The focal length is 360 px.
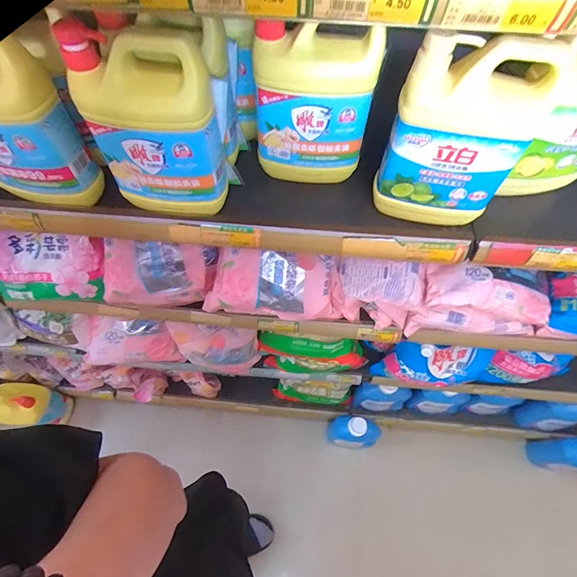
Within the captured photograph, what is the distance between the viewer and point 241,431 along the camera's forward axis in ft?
4.628

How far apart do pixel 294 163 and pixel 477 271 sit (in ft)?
1.363

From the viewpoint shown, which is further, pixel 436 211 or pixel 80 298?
pixel 80 298

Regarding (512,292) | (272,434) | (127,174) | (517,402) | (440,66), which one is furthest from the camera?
(272,434)

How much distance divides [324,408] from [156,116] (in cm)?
120.2

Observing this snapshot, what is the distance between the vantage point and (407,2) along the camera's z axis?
0.861ft

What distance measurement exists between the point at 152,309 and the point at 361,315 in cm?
46.0

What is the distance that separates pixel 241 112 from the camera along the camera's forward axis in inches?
21.75

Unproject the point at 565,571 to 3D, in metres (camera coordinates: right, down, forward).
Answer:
(0.962, 0.985, 1.247)

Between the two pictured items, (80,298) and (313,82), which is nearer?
(313,82)

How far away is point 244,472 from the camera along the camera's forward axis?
4.568 ft

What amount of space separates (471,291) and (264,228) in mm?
412

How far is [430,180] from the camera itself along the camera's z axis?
44.1cm

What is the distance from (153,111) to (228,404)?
47.45 inches

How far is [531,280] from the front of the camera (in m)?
0.713

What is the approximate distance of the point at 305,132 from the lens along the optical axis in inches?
18.35

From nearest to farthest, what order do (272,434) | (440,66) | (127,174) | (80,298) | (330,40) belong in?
1. (440,66)
2. (330,40)
3. (127,174)
4. (80,298)
5. (272,434)

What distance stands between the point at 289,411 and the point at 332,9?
129.9 centimetres

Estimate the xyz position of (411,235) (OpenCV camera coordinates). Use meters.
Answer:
(0.172, -0.074, 0.505)

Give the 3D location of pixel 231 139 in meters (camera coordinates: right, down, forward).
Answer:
(-0.082, -0.212, 0.511)

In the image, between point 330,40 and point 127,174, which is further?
point 127,174

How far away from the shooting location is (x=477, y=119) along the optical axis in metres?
0.377

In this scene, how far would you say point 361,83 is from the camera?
0.408m
